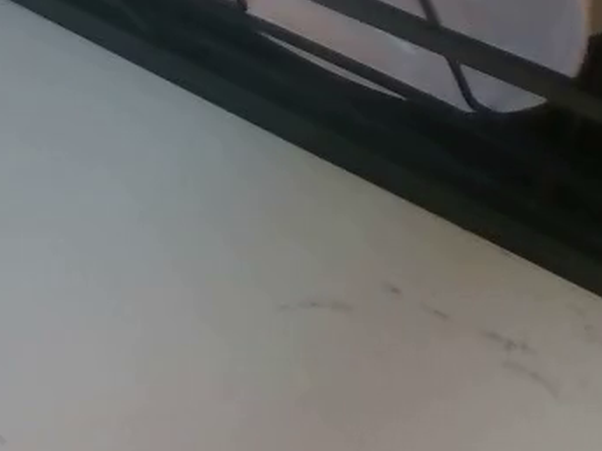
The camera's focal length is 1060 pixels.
- what depth is the point at <343, 339> at
Reply in plain English.
- Close to 338 millimetres.
- Looking at this photo, what's the depth of the point at <453, 415>? Reply in plain English.
- Around 321 millimetres.
- How far do you reckon the point at <350, 81> is from the point at <343, 339>? Reply in plain English.
- Roughly 84 millimetres.
- How far is the point at <453, 415> from the point at <320, 118>? Reply in plain English.
- The distance is about 107 millimetres.
